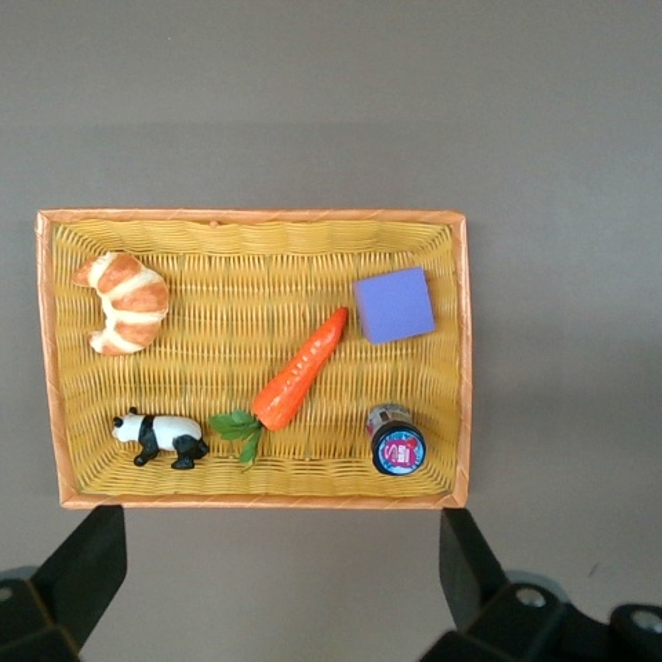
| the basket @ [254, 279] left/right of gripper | left |
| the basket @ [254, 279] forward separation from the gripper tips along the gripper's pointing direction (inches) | 15 |
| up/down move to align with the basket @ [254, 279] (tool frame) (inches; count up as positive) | 3 |
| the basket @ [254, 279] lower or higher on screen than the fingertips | higher |
